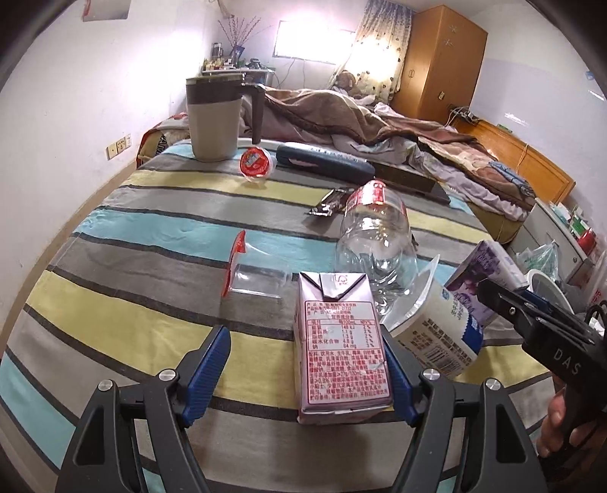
Question: Quick one: depth of pixel column 250, row 352? Reply in plain English.
Answer: About 13.4 centimetres from the camera.

Question: Give the depth of pixel column 286, row 290 relative to the camera. Reply in plain English.
Answer: The camera is 17.1 centimetres from pixel column 286, row 290.

Question: distance from camera to pixel column 133, row 141? Reply in plain English.
Answer: The depth is 112.1 centimetres.

Question: Looking at this photo, what's the depth of pixel column 417, row 127? Reply in plain English.
Answer: I'd estimate 134.9 centimetres.

